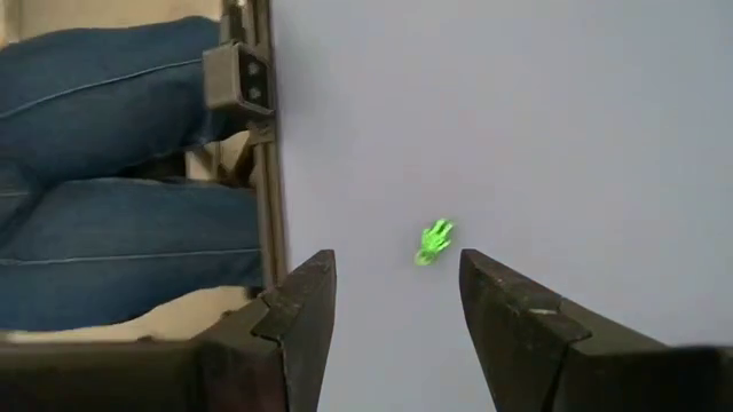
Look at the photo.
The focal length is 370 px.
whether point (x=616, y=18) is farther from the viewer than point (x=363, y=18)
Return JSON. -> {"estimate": false}
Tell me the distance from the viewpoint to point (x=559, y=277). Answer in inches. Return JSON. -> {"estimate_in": 9.9}
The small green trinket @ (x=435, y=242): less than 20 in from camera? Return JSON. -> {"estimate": true}
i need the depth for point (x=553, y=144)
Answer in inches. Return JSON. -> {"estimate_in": 9.8}
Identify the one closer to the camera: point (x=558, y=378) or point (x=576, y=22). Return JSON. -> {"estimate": "point (x=558, y=378)"}
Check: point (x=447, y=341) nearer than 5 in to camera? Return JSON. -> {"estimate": false}
